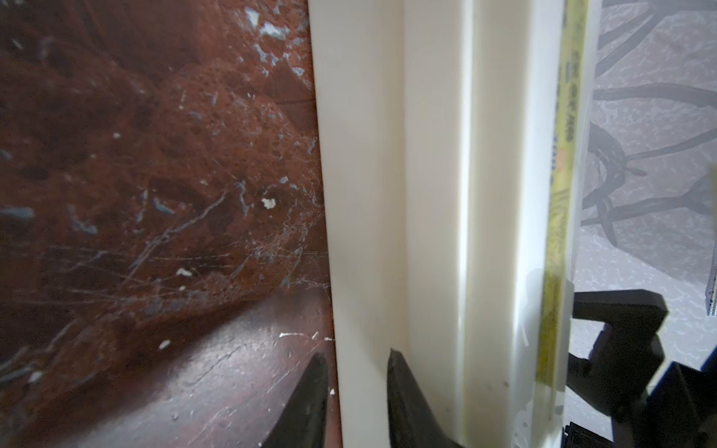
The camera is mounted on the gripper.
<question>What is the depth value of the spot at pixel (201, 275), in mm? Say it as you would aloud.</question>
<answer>One hundred one millimetres</answer>
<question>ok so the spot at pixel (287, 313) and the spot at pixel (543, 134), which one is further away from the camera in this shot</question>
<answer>The spot at pixel (287, 313)</answer>
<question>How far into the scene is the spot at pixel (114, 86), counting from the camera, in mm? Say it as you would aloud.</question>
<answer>Eighty millimetres</answer>
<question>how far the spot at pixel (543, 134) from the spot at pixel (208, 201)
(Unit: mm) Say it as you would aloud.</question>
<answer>One hundred sixteen millimetres</answer>
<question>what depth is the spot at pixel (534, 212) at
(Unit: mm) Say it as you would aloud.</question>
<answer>Seventy-four millimetres</answer>
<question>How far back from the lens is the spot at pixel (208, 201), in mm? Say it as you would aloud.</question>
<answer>One hundred one millimetres</answer>
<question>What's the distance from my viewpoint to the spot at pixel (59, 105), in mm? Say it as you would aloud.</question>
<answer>Seventy-three millimetres</answer>
